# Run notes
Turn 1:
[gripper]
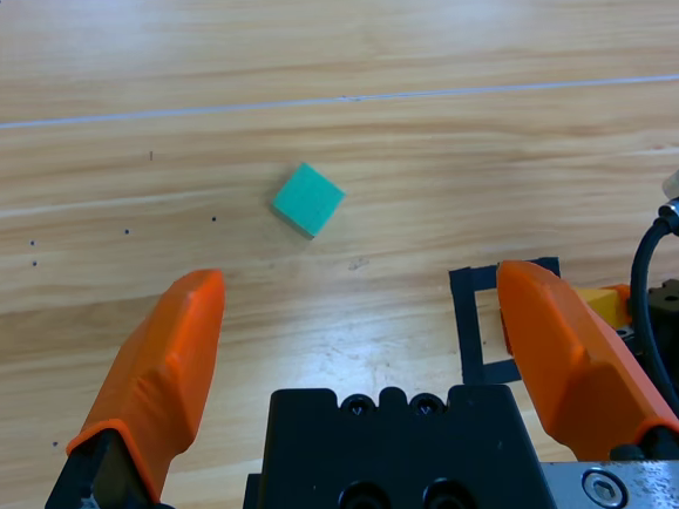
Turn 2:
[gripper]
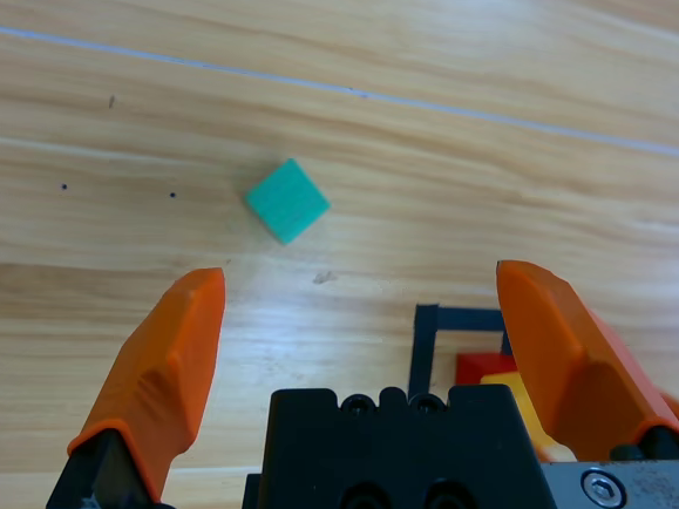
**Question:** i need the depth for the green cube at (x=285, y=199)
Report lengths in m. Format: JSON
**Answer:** {"answer_m": 0.293}

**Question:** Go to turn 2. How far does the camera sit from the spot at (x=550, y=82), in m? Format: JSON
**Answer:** {"answer_m": 0.384}

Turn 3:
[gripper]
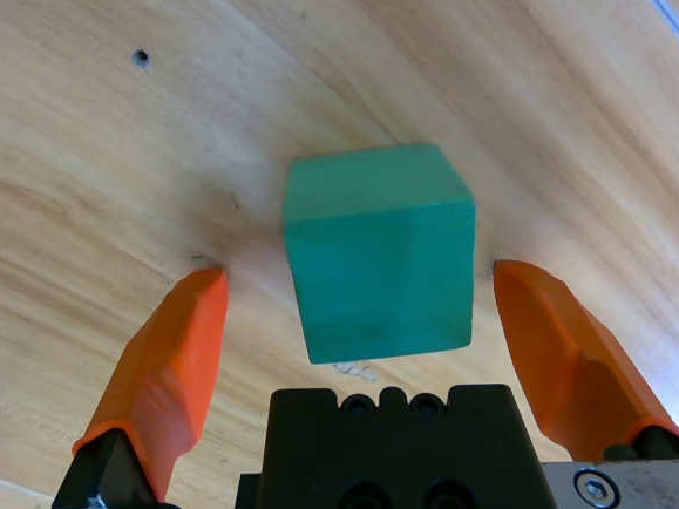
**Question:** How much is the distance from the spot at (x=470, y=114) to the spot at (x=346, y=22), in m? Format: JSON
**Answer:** {"answer_m": 0.041}

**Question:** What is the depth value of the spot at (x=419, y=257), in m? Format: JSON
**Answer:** {"answer_m": 0.100}

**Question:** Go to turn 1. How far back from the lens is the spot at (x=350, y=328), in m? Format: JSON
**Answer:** {"answer_m": 0.381}

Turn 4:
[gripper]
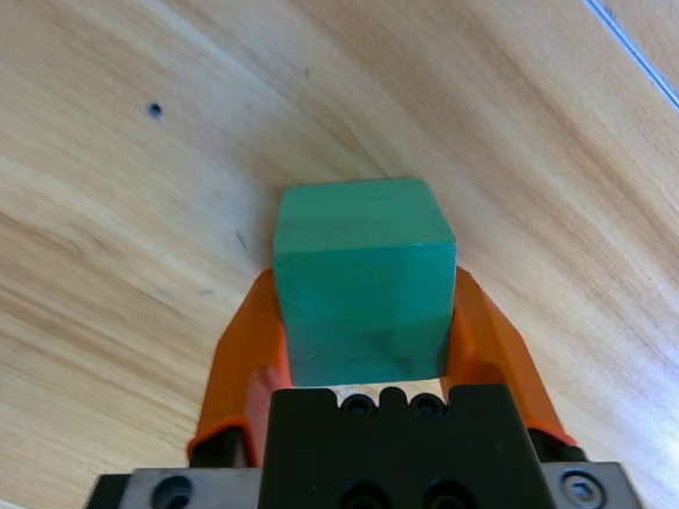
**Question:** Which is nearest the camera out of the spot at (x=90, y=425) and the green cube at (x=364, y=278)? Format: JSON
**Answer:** {"answer": "green cube at (x=364, y=278)"}

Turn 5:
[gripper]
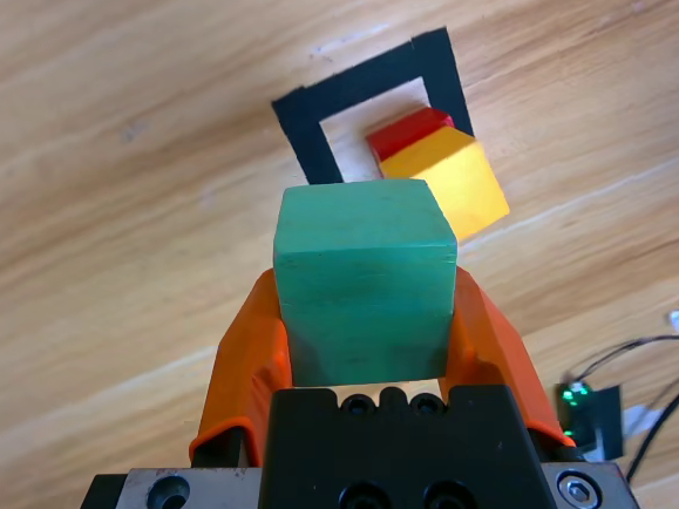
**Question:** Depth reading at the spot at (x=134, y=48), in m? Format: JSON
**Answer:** {"answer_m": 0.235}

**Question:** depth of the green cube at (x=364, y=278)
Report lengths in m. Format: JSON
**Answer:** {"answer_m": 0.102}

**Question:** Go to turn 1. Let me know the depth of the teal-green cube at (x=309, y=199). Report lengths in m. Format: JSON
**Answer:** {"answer_m": 0.339}

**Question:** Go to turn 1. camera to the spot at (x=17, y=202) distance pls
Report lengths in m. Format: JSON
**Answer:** {"answer_m": 0.347}

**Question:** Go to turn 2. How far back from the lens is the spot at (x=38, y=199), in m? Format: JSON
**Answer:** {"answer_m": 0.292}

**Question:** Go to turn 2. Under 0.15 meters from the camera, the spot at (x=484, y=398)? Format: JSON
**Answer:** {"answer": true}

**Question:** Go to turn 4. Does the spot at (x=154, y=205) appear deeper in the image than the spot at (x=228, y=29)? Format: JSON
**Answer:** {"answer": true}

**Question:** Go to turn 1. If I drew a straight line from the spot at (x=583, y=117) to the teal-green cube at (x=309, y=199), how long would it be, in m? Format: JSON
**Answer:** {"answer_m": 0.273}

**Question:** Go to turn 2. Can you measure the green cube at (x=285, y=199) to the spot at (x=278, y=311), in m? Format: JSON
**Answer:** {"answer_m": 0.090}

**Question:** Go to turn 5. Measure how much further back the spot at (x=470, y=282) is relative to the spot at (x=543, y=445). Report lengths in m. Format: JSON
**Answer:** {"answer_m": 0.039}

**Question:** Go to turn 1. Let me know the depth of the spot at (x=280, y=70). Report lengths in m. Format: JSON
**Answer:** {"answer_m": 0.383}

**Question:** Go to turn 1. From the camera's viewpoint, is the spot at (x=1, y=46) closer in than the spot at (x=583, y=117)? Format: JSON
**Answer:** {"answer": true}

